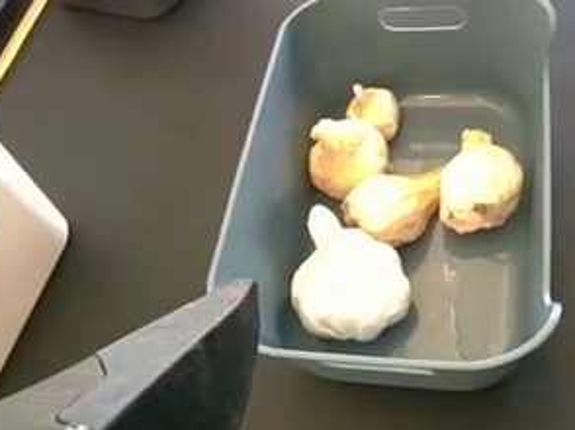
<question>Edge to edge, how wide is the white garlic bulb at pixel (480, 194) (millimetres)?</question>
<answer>40 millimetres</answer>
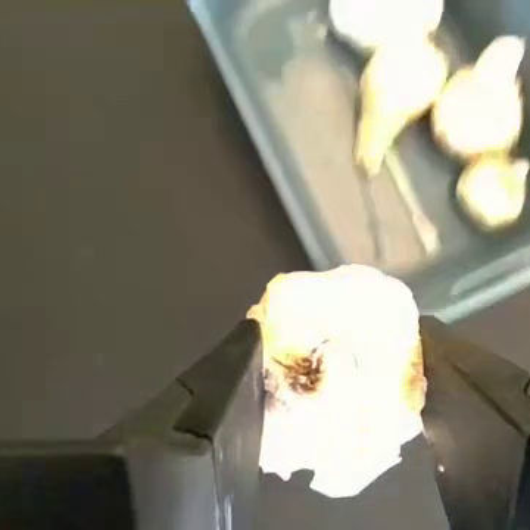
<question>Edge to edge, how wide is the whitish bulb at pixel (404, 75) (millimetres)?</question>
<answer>34 millimetres</answer>
